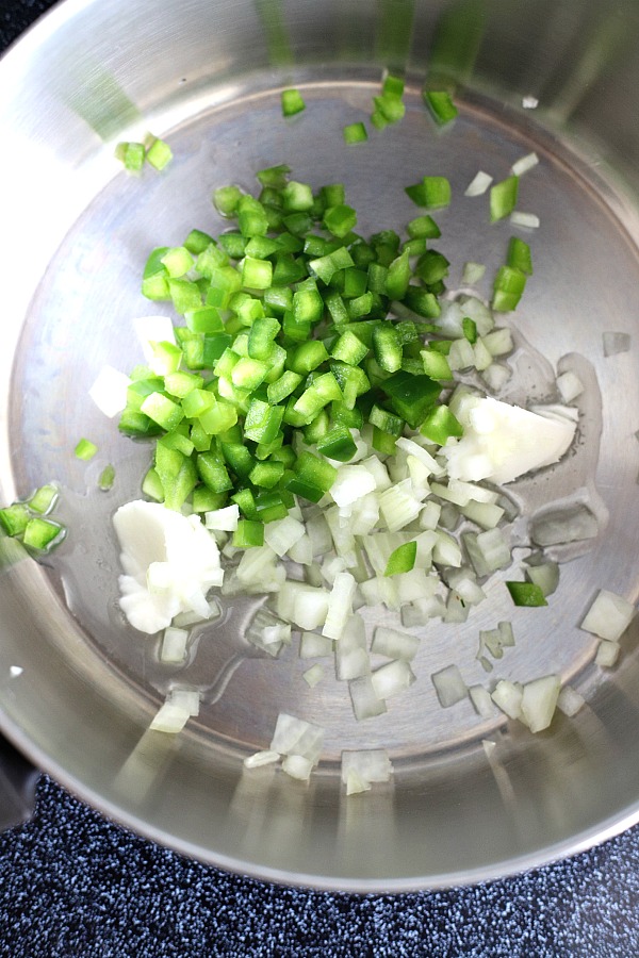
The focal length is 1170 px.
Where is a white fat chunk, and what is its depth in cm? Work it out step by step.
Location: (504, 441)
Endpoints: (441, 450), (573, 435)
Size in pixels = sqrt((573 - 441)^2 + (450 - 435)^2) = 133 px
Physical size ≈ 4.1 cm
Distance = focal length * physical size / size in pixels = 1170 * 4.1 / 133 = 36.1 cm
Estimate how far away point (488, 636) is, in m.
0.375
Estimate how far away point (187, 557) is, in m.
0.353
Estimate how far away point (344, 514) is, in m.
0.357
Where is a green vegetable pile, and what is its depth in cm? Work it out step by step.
Location: (292, 347)
Endpoints: (154, 497), (445, 181)
Size in pixels = sqrt((445 - 154)^2 + (497 - 181)^2) = 430 px
Physical size ≈ 13.3 cm
Distance = focal length * physical size / size in pixels = 1170 * 13.3 / 430 = 36.2 cm
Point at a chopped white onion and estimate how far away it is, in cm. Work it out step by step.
Location: (339, 606)
Endpoints: (331, 638), (347, 573)
Size in pixels = sqrt((347 - 331)^2 + (638 - 573)^2) = 67 px
Physical size ≈ 2.1 cm
Distance = focal length * physical size / size in pixels = 1170 * 2.1 / 67 = 36.7 cm
